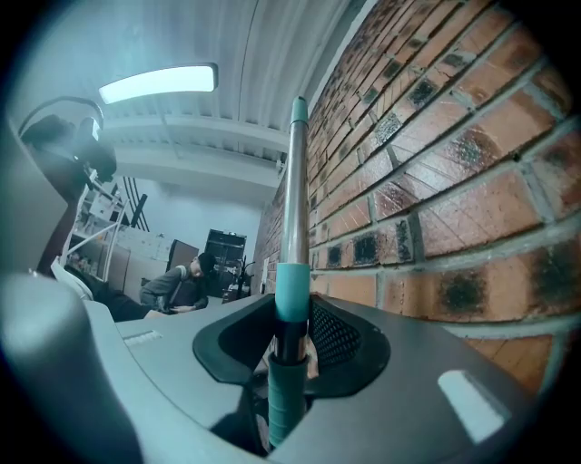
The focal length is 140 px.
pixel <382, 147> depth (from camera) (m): 0.17
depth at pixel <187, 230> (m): 3.89
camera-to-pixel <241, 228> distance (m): 4.51
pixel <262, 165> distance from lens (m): 1.61
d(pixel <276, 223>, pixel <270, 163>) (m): 1.00
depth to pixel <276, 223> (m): 1.07
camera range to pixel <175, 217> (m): 3.82
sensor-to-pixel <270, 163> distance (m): 1.64
